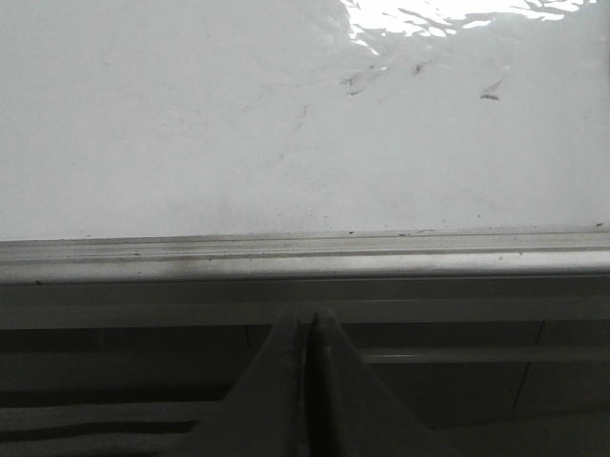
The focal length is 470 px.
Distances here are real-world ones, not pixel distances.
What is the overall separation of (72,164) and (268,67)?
0.324ft

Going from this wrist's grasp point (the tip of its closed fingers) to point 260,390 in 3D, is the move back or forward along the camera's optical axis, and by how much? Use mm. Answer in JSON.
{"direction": "back", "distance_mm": 40}

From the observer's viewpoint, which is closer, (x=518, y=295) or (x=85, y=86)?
(x=518, y=295)

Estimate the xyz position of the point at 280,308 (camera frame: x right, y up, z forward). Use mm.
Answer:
(-11, -43, 202)

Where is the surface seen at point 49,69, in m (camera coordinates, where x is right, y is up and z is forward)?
(-0.119, 0.065, 0.220)

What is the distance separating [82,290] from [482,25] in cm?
21.2

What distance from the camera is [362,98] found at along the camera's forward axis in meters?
0.211

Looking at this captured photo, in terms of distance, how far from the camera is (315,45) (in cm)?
21.5

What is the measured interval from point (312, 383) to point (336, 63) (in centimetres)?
15.5

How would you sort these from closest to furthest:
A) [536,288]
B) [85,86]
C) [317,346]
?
[317,346] → [536,288] → [85,86]

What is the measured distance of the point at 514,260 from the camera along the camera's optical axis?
199 millimetres

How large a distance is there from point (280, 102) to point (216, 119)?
3.0cm

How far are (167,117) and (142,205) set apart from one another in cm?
4.1

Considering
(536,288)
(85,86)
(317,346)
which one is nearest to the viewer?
(317,346)

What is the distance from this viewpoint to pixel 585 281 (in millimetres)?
197

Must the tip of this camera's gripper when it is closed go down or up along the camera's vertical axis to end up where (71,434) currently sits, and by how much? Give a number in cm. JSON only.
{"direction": "down", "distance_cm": 10.1}

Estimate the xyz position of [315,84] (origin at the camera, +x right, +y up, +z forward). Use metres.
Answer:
(0.005, 0.057, 0.213)

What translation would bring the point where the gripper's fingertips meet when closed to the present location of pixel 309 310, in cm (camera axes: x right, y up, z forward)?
(0.2, -1.0, 8.5)

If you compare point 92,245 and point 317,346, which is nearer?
point 317,346

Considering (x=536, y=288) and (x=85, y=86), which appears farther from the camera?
(x=85, y=86)

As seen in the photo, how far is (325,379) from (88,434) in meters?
0.261

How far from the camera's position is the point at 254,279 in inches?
8.03

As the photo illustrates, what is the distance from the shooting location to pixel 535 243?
19.9 centimetres

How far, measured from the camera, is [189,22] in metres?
0.219

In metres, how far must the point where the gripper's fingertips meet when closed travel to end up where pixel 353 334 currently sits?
0.093

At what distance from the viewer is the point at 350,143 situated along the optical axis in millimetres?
209

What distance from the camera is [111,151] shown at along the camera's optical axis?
214mm
